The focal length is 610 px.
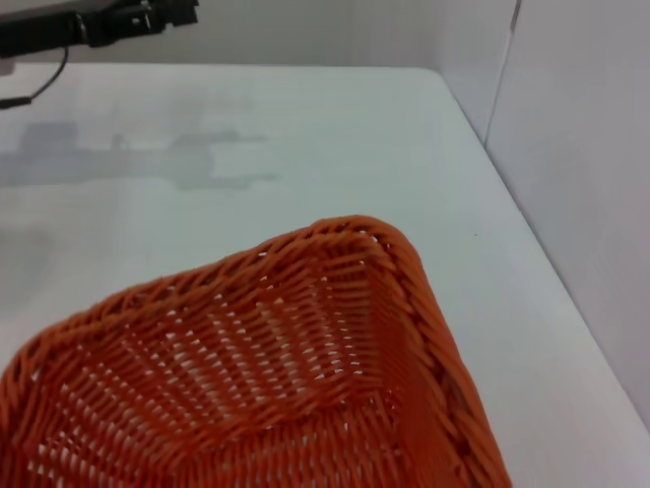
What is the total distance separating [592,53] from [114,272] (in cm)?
35.7

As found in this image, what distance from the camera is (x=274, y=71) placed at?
711 millimetres

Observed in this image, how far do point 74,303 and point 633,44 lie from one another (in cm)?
38.4

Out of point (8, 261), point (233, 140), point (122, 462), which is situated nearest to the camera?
point (122, 462)

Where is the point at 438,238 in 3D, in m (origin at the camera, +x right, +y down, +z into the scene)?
(0.086, -0.006, 0.494)

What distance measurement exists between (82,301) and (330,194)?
0.218 m

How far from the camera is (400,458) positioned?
33.2cm

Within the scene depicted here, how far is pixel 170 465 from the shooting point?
0.327 metres

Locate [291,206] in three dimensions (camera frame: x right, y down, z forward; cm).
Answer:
(-3.3, -3.2, 51.4)

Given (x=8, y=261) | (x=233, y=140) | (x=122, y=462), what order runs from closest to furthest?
1. (x=122, y=462)
2. (x=8, y=261)
3. (x=233, y=140)

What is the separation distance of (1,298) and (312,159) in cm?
28.2

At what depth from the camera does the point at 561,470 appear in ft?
1.124

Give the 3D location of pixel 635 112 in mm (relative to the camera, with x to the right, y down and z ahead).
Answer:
(178, -78, 365)

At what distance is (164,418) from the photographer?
323mm

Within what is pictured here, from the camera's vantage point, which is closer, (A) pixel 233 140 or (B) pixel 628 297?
(B) pixel 628 297

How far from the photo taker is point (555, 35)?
0.455m

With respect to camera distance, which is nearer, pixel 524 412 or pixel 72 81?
pixel 524 412

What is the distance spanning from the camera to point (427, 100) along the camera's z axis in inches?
26.77

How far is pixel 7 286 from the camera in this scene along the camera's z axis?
1.382ft

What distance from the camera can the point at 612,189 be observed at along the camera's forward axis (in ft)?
1.291

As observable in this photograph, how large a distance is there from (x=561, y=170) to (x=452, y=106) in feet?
0.776

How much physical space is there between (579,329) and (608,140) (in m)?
0.129

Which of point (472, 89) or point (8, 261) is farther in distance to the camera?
point (472, 89)
